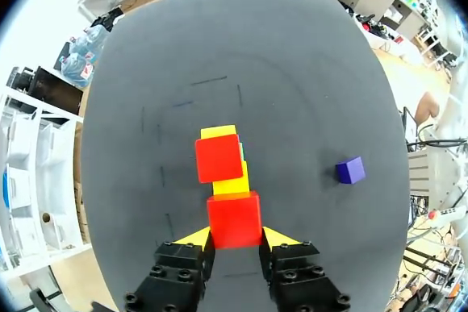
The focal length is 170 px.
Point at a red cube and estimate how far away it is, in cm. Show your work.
Location: (234, 220)
Edges: (209, 223), (261, 217)
Apparent size = sqrt((261 - 209)**2 + (223 - 217)**2) = 52 px
True size ~ 3.1 cm
Depth = focal length * true size / apparent size = 170 * 3.1 / 52 = 10.1 cm
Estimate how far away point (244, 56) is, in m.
0.24
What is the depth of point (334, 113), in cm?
22.9
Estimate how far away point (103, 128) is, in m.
0.25
